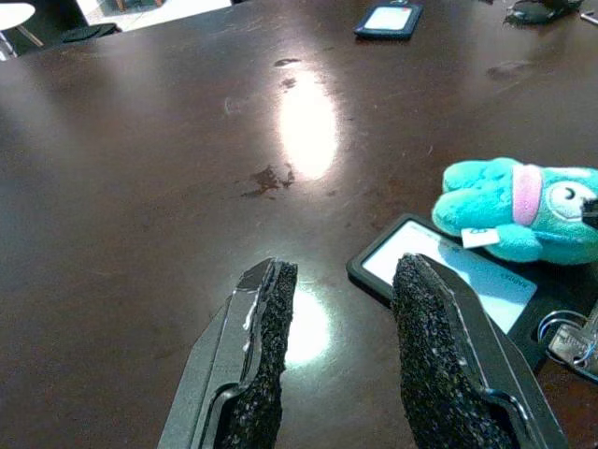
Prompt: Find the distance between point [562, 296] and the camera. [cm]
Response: 19.0 cm.

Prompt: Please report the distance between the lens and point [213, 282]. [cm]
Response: Around 22.9 cm.

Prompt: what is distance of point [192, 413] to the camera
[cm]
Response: 6.3 cm from the camera.

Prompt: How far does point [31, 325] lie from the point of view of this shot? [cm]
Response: Roughly 22.4 cm from the viewpoint.

